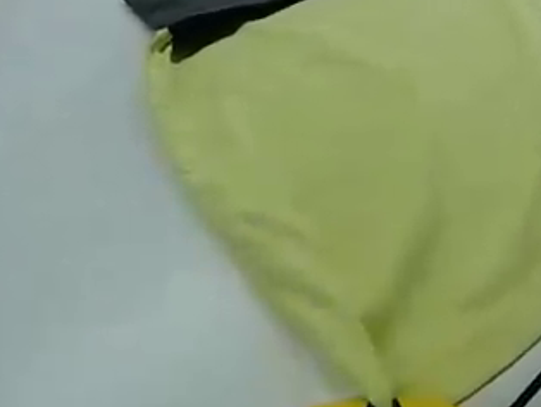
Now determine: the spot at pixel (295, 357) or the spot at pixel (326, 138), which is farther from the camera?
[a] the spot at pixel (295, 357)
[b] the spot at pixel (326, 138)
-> b
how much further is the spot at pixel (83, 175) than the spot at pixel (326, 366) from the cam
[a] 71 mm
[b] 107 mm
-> a
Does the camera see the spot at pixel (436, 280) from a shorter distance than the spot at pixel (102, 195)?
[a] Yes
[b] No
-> a
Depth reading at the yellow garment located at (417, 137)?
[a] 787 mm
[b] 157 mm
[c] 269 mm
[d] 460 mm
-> b
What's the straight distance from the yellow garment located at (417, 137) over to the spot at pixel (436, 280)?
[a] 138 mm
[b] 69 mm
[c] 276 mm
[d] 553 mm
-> b
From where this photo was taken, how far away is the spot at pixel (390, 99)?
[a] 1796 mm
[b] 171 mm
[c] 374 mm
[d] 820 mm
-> b
